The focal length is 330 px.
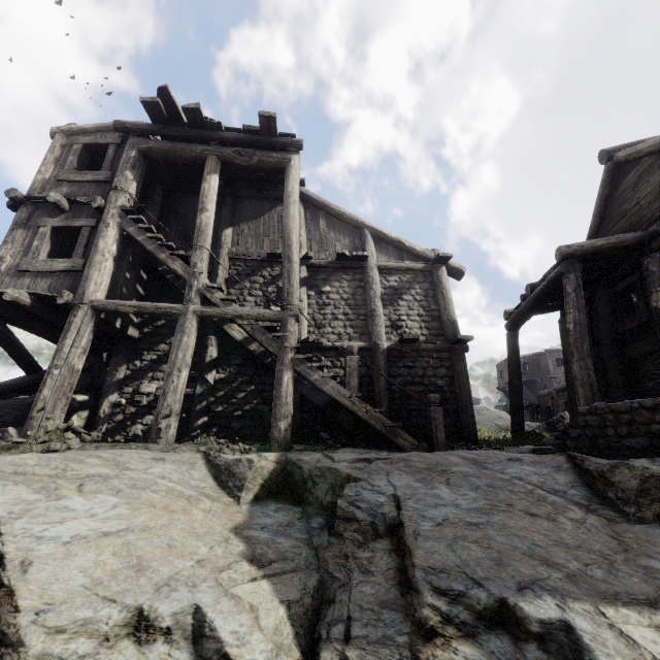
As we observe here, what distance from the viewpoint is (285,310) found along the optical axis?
25.9ft

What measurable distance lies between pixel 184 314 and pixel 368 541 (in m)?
6.00

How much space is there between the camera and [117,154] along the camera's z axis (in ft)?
30.8

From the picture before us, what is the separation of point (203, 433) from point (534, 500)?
7537 millimetres

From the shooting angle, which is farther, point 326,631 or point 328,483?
point 328,483

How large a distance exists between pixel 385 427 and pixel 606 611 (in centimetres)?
458

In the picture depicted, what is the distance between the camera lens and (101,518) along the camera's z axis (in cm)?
337

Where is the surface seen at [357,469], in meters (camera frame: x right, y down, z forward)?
(0.42, 2.14, 5.05)

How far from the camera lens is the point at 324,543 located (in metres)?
4.29

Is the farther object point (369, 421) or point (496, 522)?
point (369, 421)

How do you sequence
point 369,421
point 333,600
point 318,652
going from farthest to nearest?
point 369,421 > point 333,600 > point 318,652

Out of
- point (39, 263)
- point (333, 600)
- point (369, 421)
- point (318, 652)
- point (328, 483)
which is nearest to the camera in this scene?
point (318, 652)

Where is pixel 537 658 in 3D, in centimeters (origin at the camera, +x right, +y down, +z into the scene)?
(161, 255, 256)

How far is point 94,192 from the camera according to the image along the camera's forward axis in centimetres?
891

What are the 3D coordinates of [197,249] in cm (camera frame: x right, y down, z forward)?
(-330, -202, 822)

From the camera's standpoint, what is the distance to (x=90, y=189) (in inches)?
351

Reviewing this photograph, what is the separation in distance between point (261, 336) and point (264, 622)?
5.40 m

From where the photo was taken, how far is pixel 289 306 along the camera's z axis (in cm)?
784

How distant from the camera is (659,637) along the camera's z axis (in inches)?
95.5

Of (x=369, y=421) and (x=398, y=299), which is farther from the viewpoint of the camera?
(x=398, y=299)

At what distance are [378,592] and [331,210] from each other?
35.5 feet

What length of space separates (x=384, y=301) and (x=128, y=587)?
30.1 ft

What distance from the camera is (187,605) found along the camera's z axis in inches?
111
